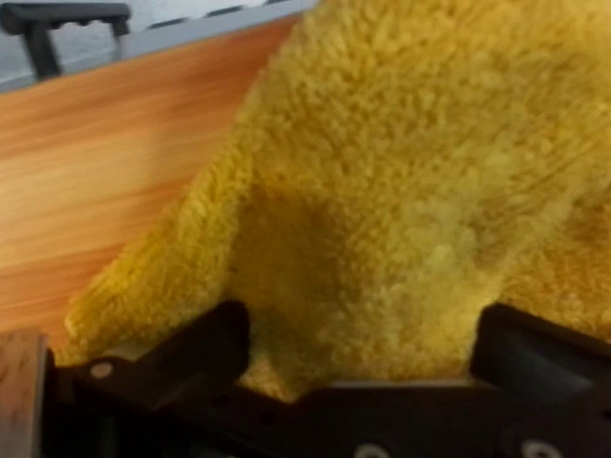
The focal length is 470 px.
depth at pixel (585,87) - 11cm
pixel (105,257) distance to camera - 13cm
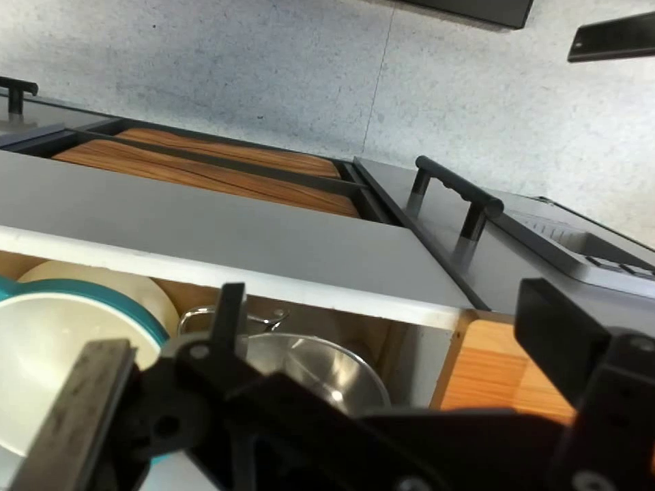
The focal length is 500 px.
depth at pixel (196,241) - 27cm
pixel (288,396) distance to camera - 9cm
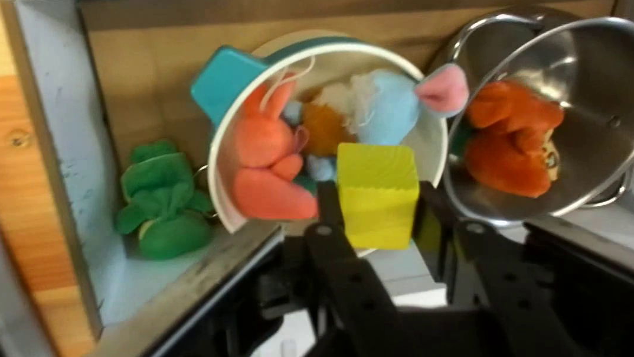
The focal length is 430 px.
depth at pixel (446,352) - 8cm
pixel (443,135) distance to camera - 22cm
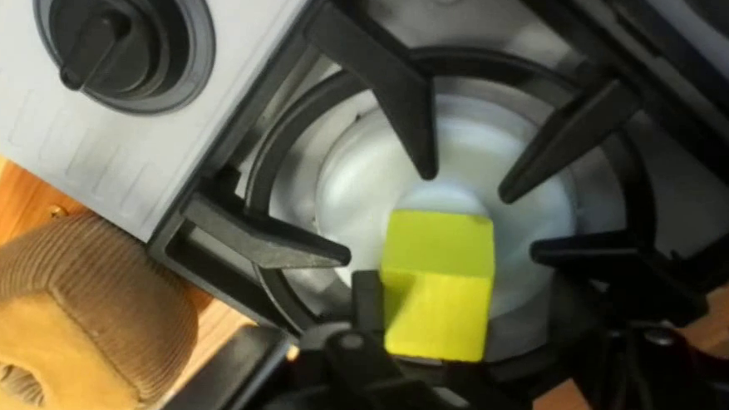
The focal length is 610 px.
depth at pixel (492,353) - 19cm
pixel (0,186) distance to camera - 22cm
